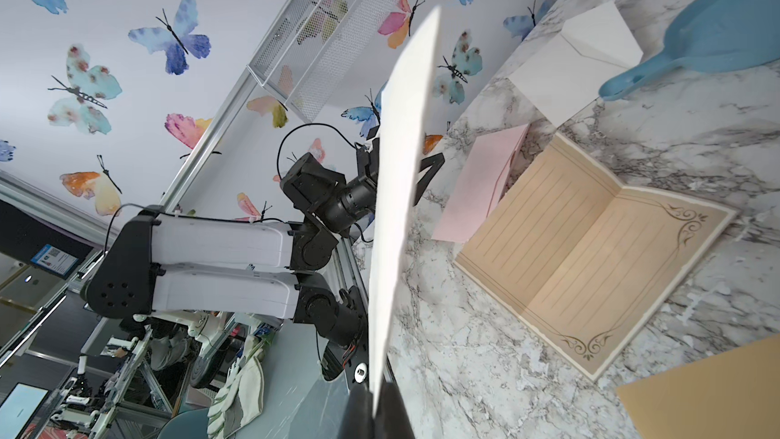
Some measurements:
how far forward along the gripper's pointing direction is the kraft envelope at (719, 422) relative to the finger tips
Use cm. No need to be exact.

8 cm

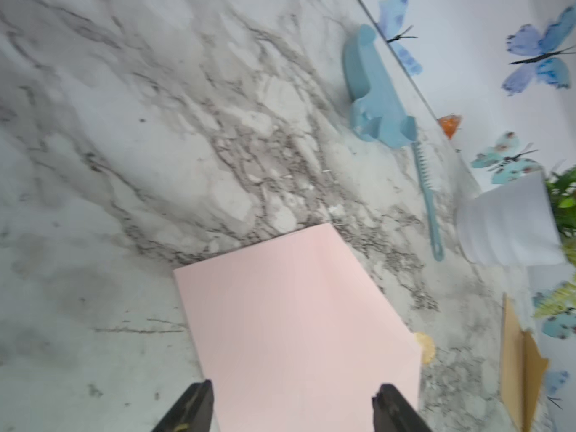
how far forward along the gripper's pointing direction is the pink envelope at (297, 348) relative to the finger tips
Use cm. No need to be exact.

8 cm

